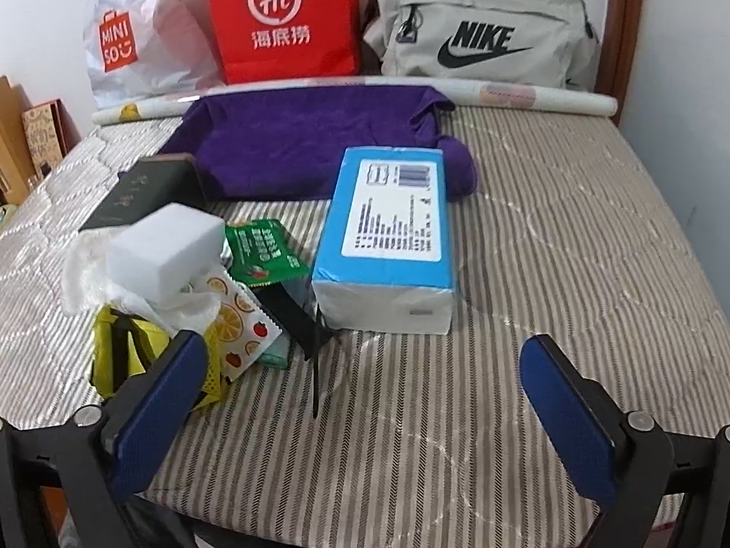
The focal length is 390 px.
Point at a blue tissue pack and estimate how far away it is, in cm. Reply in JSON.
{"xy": [382, 268], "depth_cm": 24.3}
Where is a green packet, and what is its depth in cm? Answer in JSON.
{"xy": [262, 256], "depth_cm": 29.8}
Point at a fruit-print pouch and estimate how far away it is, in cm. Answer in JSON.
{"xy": [245, 331], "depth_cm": 24.7}
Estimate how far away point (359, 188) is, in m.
0.304
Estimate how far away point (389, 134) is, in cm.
47.3
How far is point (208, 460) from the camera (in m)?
0.206
